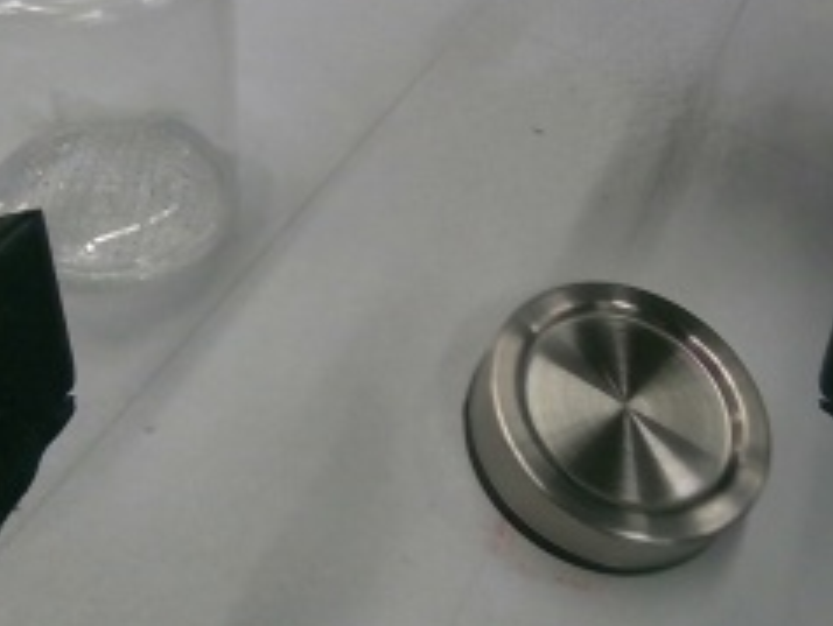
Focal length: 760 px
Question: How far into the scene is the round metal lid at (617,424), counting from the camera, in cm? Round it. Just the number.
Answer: 18

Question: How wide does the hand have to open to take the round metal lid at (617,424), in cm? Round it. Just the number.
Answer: 7

